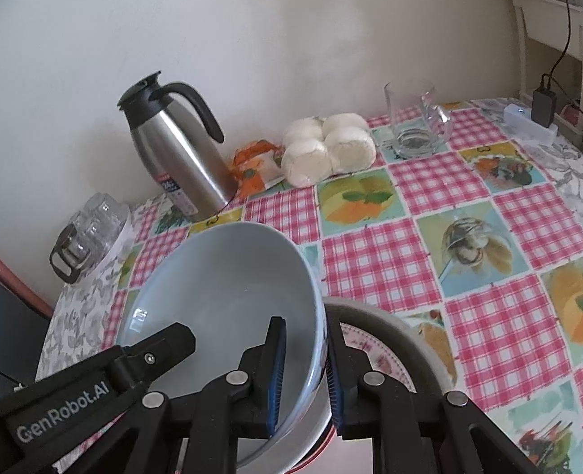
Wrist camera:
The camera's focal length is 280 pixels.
Let me know the depth of the wider grey dish near (389, 322).
(A) 5.8 cm
(B) 19.7 cm
(C) 10.7 cm
-> B
Let me know the depth of the spot at pixel (177, 426).
(A) 11.1 cm
(B) 3.1 cm
(C) 5.8 cm
(D) 21.2 cm
-> C
Let me know the depth of the spot at pixel (284, 76).
(A) 50.7 cm
(B) 26.7 cm
-> A
